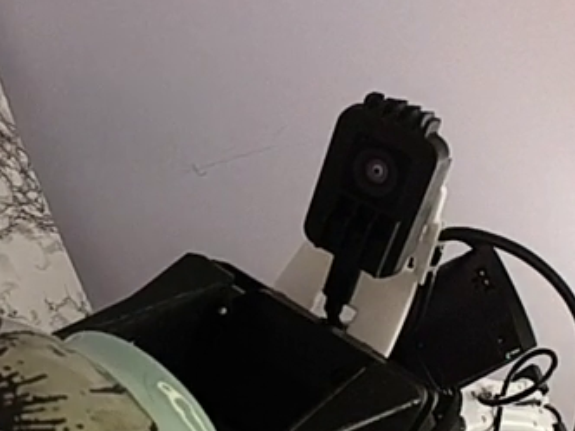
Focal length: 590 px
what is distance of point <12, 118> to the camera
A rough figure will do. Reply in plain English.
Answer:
Point <12, 118> lies at roughly 687 mm from the camera.
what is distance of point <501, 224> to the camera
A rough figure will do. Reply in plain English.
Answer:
Point <501, 224> lies at roughly 665 mm from the camera.
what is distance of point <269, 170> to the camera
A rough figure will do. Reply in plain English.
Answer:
Point <269, 170> lies at roughly 676 mm from the camera.
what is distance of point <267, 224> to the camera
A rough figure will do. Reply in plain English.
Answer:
Point <267, 224> lies at roughly 681 mm from the camera.
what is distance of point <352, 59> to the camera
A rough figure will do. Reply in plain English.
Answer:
Point <352, 59> lies at roughly 660 mm from the camera.
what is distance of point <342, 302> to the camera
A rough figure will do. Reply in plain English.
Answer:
Point <342, 302> lies at roughly 201 mm from the camera.
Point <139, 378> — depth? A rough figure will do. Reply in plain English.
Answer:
The camera depth at point <139, 378> is 103 mm.
